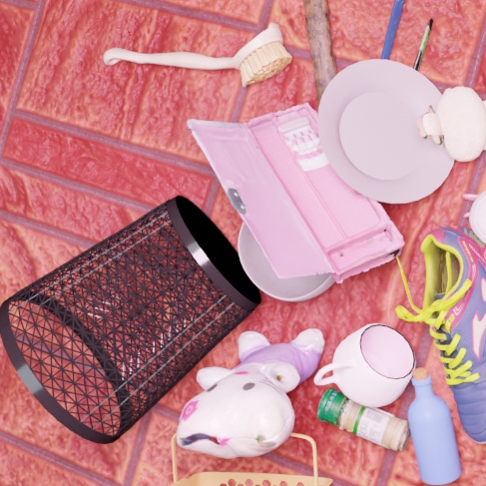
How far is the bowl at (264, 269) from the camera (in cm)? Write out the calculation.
Edge pixels: (239, 230), (332, 286)
Physical span across the line of sight: about 13.0 cm
Span in pixels = sqrt((332 - 239)^2 + (286 - 230)^2) = 109 px
Focal length: about 920 px
Distance = focal length * physical span / span in pixels = 920 * 13.0 / 109 = 109.7 cm
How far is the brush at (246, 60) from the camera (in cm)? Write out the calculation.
Edge pixels: (106, 64), (282, 36)
Physical span across the line of sight: about 23.0 cm
Span in pixels = sqrt((282 - 106)^2 + (64 - 36)^2) = 178 px
Distance = focal length * physical span / span in pixels = 920 * 23.0 / 178 = 118.9 cm
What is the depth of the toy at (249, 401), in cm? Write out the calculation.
Edge pixels: (177, 445), (321, 332)
Physical span across the line of sight: about 20.9 cm
Span in pixels = sqrt((321 - 177)^2 + (445 - 332)^2) = 183 px
Distance = focal length * physical span / span in pixels = 920 * 20.9 / 183 = 105.1 cm
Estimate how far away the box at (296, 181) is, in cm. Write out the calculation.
Edge pixels: (188, 122), (402, 245)
Physical span across the line of sight: about 27.7 cm
Span in pixels = sqrt((402 - 188)^2 + (245 - 122)^2) = 247 px
Distance = focal length * physical span / span in pixels = 920 * 27.7 / 247 = 103.2 cm
